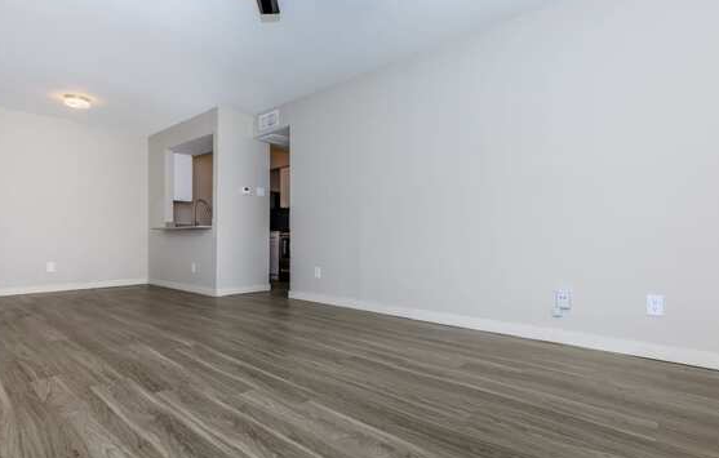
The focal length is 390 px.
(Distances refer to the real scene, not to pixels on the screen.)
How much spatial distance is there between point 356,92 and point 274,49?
88cm

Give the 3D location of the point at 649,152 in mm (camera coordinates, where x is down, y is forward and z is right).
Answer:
(-429, 2180, 1643)

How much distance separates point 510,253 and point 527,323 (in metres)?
0.49

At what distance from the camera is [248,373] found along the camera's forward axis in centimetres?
191

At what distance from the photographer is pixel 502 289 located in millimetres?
2740

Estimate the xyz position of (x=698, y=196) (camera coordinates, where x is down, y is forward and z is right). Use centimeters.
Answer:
(-17, 203, 180)

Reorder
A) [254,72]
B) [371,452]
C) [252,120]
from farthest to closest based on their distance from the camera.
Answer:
[252,120], [254,72], [371,452]

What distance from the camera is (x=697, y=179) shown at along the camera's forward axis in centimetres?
204

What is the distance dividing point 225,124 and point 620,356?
4.46 meters

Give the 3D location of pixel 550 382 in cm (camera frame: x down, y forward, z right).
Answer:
(72, 178, 89)

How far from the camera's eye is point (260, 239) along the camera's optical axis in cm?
504

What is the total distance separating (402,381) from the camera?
1808 millimetres

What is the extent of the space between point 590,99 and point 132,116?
5.15m

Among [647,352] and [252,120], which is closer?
[647,352]

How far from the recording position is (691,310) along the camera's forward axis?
2036mm

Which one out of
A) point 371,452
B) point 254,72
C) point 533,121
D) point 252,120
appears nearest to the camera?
point 371,452

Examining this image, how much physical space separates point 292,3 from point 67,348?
2.58m

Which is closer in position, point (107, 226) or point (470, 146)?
point (470, 146)

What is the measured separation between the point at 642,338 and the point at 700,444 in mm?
1067

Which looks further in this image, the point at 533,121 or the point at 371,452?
the point at 533,121

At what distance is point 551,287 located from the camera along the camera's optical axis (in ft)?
8.26

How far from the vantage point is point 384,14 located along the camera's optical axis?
107 inches

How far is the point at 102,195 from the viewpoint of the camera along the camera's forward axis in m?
5.53
